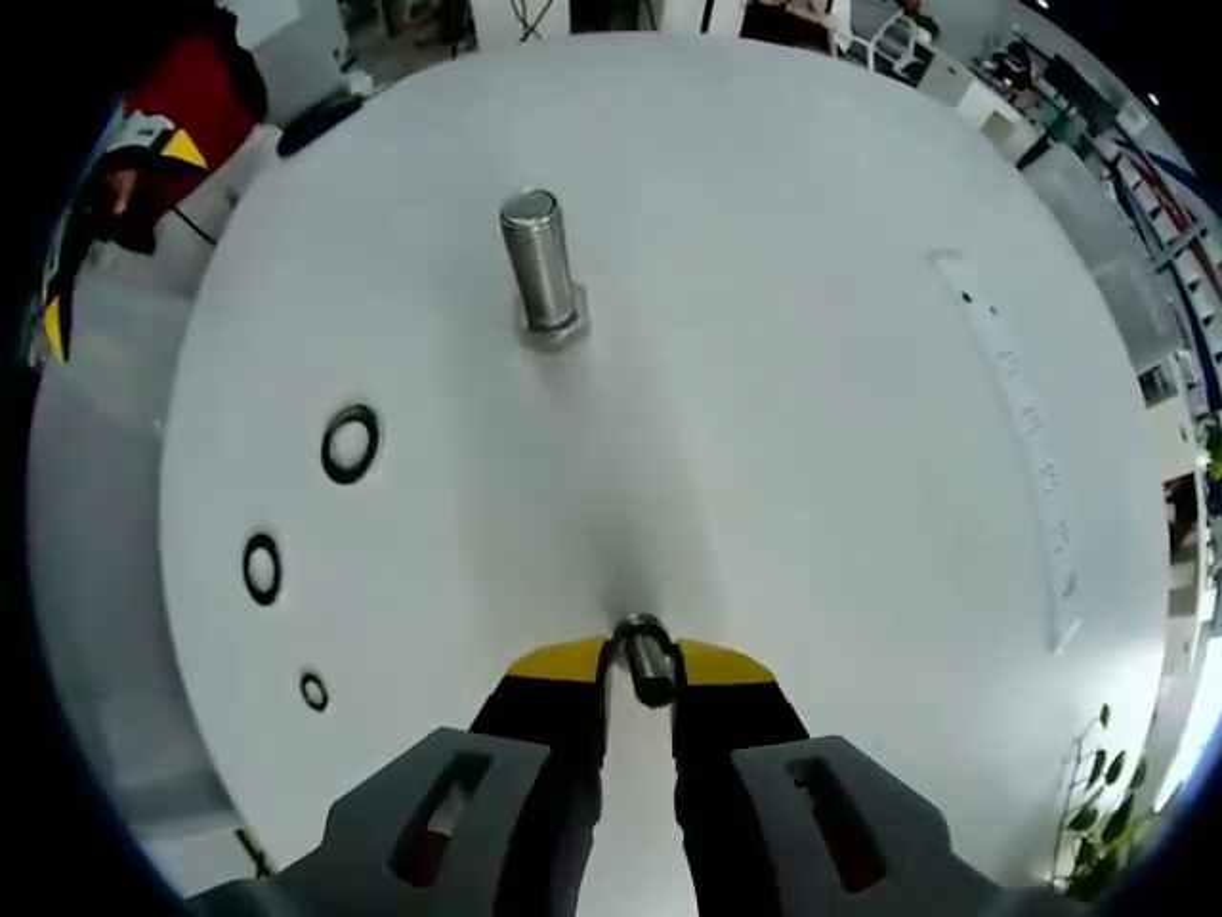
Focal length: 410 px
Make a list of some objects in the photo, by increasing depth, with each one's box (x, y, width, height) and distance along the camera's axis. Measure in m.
1. large silver bolt: [500, 189, 86, 161]; 0.098 m
2. black rubber ring: [321, 405, 59, 80]; 0.150 m

